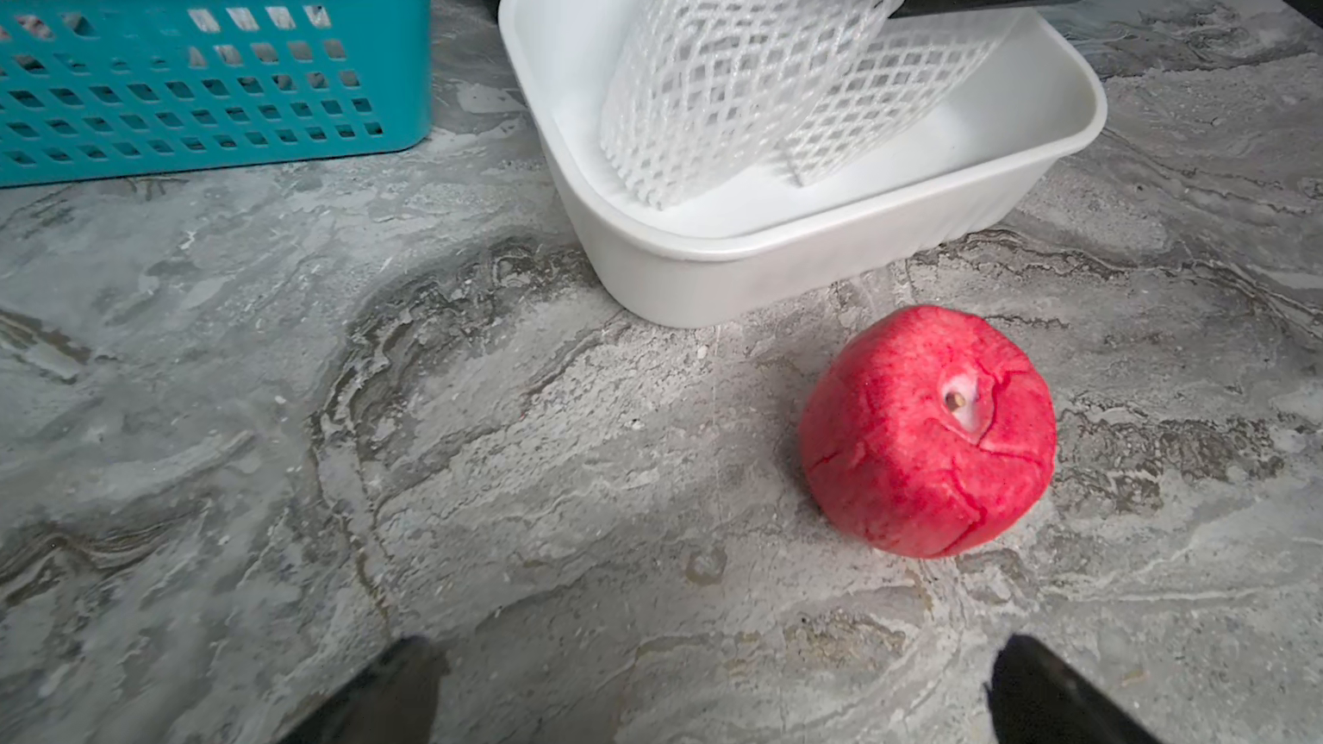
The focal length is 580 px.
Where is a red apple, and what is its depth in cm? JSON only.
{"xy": [925, 431], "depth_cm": 15.8}
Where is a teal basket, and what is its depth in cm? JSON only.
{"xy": [126, 46], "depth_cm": 18.7}
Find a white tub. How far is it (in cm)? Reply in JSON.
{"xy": [758, 240], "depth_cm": 18.2}
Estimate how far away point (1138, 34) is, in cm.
42.2
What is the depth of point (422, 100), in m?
0.246
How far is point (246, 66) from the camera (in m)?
0.203
